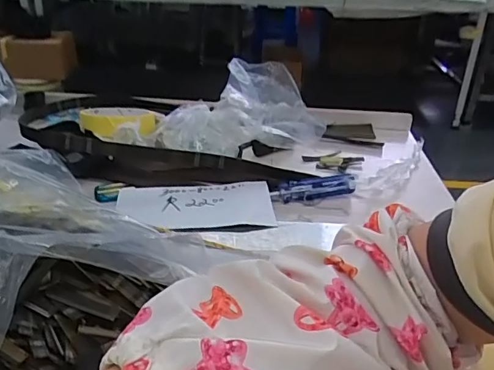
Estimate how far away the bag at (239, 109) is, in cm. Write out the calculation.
Edges: (161, 143), (321, 121)
Real size: about 20.4 cm
Apparent size = sqrt((321 - 161)^2 + (143 - 121)^2) = 162 px
Focal length: about 480 px
Distance = focal length * real size / apparent size = 480 * 20.4 / 162 = 60.4 cm
